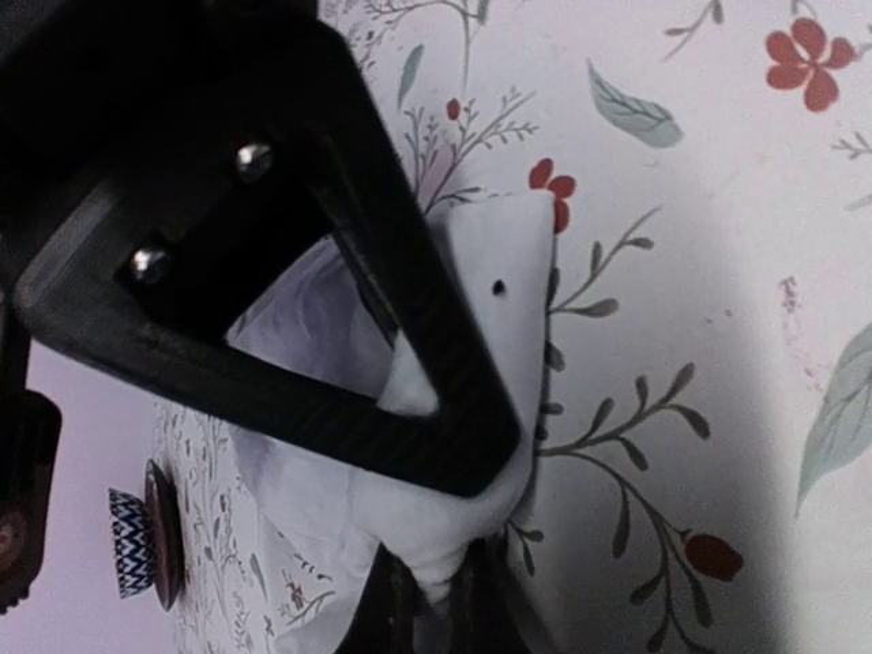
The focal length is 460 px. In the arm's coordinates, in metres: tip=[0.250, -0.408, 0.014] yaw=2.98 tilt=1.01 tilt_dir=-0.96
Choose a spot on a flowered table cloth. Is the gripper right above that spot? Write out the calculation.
Flowered table cloth: pixel (695, 132)
Where the gripper would land: (468, 545)
Offset right in the picture ≈ 0.062 m
Offset up in the picture ≈ 0.079 m
Picture right, in the arm's axes = (cos(yaw), sin(yaw)) = (cos(2.98), sin(2.98)) = (-0.987, 0.161)
Picture up, in the arm's axes = (-sin(yaw), cos(yaw)) = (-0.161, -0.987)
Move = offset right × picture right + offset up × picture up = 0.062 × (-0.987, 0.161) + 0.079 × (-0.161, -0.987) = (-0.074, -0.068) m
Goal = tip + move = (0.250, -0.408) + (-0.074, -0.068) = (0.176, -0.476) m
Distance to move = √((-0.074)² + (-0.068)²) = 0.100 m
Lined up (within 0.02 m)? 0.100 ≥ 0.02, so no
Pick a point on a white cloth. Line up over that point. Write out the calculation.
White cloth: pixel (309, 346)
Where the gripper would land: (468, 545)
Offset right in the picture ≈ -0.049 m
Offset up in the picture ≈ 0.052 m
Picture right, in the arm's axes = (cos(yaw), sin(yaw)) = (cos(2.98), sin(2.98)) = (-0.987, 0.161)
Picture up, in the arm's axes = (-sin(yaw), cos(yaw)) = (-0.161, -0.987)
Move = offset right × picture right + offset up × picture up = -0.049 × (-0.987, 0.161) + 0.052 × (-0.161, -0.987) = (0.040, -0.059) m
Goal = tip + move = (0.250, -0.408) + (0.040, -0.059) = (0.290, -0.467) m
Distance to move = √(0.040² + (-0.059)²) = 0.071 m
Lined up before moving (within 0.02 m)? 0.071 ≥ 0.02, so no
